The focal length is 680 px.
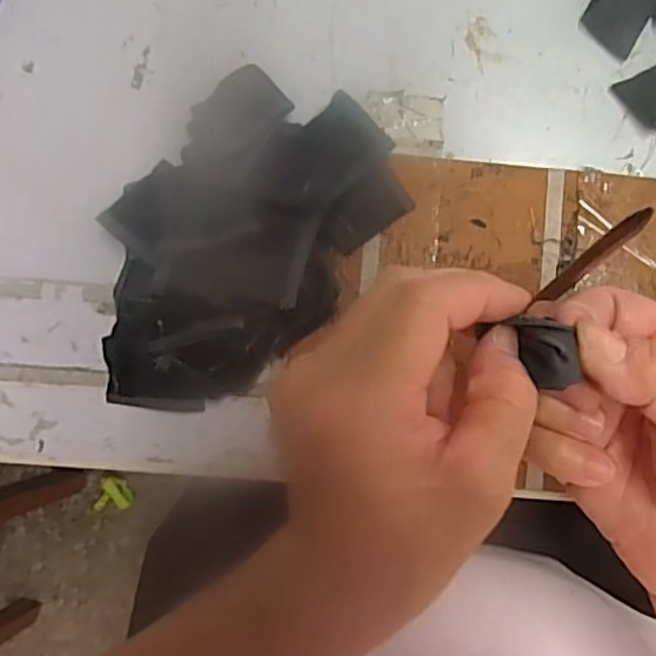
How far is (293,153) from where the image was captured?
0.363 metres

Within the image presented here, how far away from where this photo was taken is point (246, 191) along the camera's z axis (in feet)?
1.194

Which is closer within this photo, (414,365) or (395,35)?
(414,365)

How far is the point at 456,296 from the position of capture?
178mm

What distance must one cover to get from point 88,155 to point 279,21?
133 millimetres

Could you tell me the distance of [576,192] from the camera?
0.364m

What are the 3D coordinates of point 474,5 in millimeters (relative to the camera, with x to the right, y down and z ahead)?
(87, -192, 388)

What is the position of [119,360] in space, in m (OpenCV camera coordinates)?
(-0.108, 0.016, 0.391)

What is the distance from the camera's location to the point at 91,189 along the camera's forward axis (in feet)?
1.326

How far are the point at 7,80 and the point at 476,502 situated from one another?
0.377 meters

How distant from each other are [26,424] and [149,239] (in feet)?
0.415

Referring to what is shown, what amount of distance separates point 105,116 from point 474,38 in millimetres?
217

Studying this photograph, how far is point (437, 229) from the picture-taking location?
14.62 inches

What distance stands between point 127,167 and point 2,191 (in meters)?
0.072

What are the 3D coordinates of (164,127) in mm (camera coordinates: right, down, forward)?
(-90, -115, 403)

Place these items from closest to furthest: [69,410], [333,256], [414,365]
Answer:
[414,365], [333,256], [69,410]

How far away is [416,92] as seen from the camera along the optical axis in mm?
390

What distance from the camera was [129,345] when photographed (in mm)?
383

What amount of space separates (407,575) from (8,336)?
0.991ft

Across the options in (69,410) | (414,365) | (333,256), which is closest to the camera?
(414,365)

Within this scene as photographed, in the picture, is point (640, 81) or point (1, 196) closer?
point (640, 81)

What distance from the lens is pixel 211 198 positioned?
1.211ft
